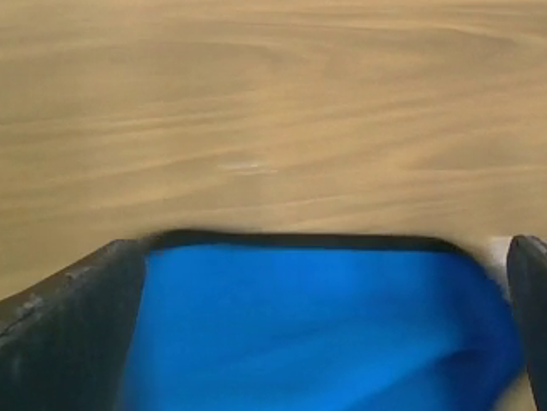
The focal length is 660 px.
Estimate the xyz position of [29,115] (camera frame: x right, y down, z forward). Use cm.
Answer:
(-11.2, -4.3, 31.0)

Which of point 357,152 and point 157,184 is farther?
point 357,152

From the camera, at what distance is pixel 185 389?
31.4cm

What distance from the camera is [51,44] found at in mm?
317

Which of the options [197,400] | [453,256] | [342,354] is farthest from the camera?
[453,256]

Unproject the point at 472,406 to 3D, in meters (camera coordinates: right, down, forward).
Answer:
(0.112, 0.113, 0.367)

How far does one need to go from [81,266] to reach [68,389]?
0.95 inches

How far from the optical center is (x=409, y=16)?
38.9 centimetres

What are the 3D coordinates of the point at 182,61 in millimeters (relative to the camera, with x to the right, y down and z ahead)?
(-46, -75, 338)

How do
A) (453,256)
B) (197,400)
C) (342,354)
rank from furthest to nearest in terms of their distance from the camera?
(453,256) → (342,354) → (197,400)

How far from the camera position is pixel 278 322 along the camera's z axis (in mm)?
334

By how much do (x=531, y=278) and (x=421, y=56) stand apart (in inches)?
11.10

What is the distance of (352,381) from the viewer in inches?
13.49

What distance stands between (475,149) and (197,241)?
0.596 ft

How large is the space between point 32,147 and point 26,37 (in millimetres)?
52

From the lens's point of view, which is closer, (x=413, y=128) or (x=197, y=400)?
(x=197, y=400)

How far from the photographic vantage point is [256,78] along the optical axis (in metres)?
0.350

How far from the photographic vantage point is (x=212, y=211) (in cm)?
33.4

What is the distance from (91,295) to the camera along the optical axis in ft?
0.400

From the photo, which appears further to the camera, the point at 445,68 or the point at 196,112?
the point at 445,68

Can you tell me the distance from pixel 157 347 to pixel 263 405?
0.059 meters

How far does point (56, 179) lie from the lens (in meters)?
0.311

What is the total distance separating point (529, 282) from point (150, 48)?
9.88 inches
